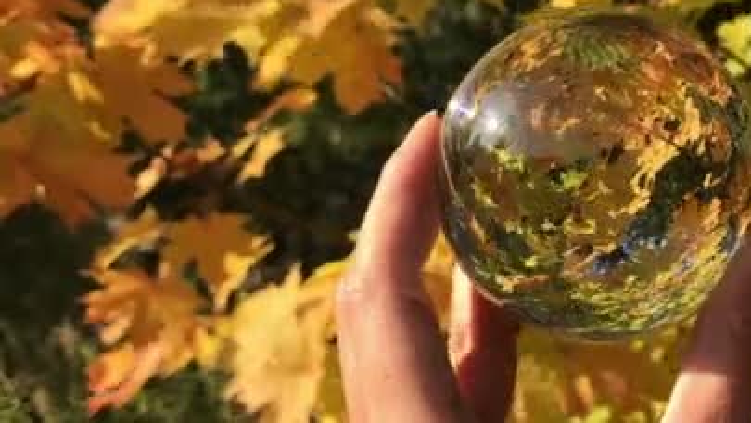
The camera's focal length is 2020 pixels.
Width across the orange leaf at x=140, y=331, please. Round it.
About 0.08 metres, judging by the image.
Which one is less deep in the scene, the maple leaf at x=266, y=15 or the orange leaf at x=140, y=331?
The maple leaf is closest.
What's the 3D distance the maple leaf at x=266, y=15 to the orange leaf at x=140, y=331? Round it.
About 0.35 metres apart.
